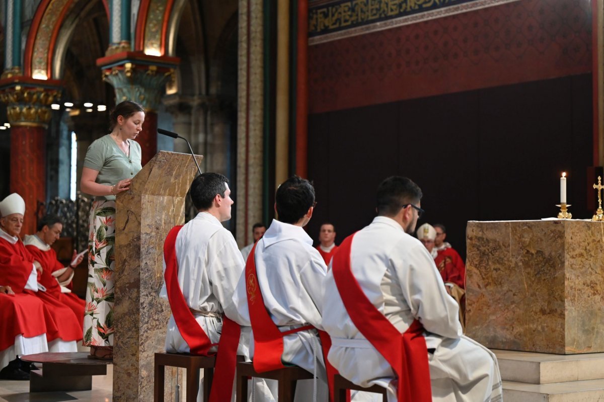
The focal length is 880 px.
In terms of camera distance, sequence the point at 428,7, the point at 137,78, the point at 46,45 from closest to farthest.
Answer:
the point at 428,7 < the point at 137,78 < the point at 46,45

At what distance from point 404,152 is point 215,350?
563 cm

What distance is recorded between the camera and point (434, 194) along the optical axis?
898cm

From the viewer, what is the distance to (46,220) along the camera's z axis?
24.2 ft

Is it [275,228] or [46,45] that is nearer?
[275,228]

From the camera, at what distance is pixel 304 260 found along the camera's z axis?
364cm

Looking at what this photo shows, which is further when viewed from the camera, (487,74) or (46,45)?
(46,45)

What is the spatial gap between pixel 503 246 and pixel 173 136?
1.99m

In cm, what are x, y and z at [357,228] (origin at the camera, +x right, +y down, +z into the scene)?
(62, 30, 976)

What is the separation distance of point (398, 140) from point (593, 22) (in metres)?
2.52

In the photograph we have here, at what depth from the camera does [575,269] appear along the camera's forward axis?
4.86m

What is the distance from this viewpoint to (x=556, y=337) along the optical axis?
15.8 ft

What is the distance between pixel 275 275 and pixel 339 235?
6.38m

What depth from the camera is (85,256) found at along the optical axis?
12859 mm

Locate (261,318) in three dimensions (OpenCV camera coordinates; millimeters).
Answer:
(-166, 487, 3646)

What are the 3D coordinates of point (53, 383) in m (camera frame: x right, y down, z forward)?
(-1.57, 1.15, 5.54)

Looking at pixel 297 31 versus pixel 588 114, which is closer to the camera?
pixel 588 114

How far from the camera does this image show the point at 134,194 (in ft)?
14.7

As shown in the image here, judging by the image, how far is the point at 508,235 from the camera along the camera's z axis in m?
5.03

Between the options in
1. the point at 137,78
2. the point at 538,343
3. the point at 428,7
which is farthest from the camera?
the point at 137,78

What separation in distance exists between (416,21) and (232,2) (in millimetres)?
7295

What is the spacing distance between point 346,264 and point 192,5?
1350cm

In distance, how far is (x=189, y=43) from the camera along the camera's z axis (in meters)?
16.4
